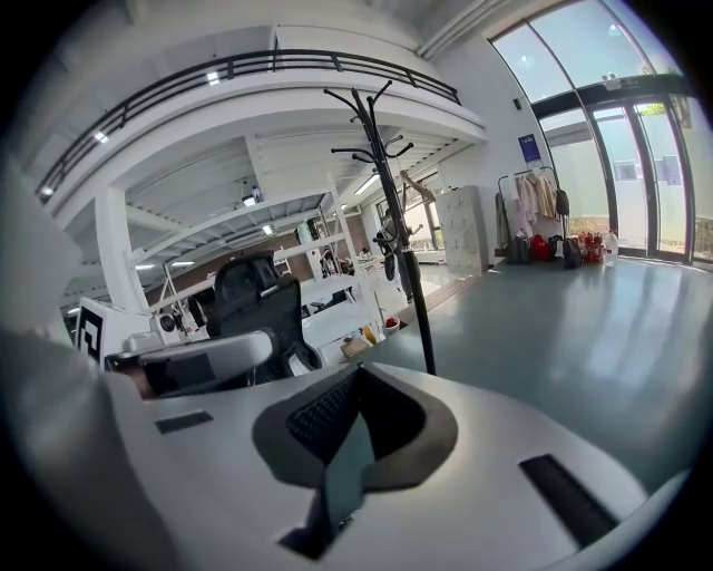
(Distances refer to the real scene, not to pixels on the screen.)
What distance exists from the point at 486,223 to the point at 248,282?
404.0 cm

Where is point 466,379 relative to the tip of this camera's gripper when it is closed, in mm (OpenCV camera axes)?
(730, 591, 810)

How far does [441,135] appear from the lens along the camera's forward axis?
95.40 inches

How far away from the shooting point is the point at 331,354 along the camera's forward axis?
1.881m

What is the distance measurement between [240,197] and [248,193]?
0.756 ft

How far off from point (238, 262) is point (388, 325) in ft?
6.046

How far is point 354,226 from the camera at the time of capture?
504.7 centimetres

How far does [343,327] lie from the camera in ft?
5.265

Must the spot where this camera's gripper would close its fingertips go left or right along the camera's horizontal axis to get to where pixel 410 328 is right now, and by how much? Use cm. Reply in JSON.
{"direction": "right", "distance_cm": 59.4}

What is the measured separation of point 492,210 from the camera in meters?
2.647

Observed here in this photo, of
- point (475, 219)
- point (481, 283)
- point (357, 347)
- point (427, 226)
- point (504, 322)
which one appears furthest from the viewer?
point (427, 226)

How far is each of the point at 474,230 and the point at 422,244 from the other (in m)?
2.185

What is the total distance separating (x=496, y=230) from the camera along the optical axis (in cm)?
274.1

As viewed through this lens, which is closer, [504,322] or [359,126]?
[504,322]

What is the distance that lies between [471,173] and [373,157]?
11.714ft

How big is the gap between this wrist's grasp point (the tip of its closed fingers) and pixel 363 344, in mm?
1807

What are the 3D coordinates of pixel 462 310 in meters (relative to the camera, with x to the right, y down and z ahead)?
(1.224, 0.320, 1.761)

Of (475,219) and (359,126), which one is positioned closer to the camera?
(359,126)

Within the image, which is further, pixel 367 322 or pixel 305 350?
pixel 367 322

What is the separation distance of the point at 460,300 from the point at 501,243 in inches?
71.34

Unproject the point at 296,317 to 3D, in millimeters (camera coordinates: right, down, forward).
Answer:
(-333, 187, 881)

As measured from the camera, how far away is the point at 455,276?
3.515m

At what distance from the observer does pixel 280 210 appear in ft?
4.912

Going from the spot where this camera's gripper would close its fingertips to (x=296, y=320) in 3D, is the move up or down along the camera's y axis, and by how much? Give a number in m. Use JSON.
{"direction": "down", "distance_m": 0.151}

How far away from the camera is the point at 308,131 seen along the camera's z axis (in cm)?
171.1

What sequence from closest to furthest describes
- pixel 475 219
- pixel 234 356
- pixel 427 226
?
pixel 234 356 → pixel 475 219 → pixel 427 226

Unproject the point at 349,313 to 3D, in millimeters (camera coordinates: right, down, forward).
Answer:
(-94, 340, 1830)
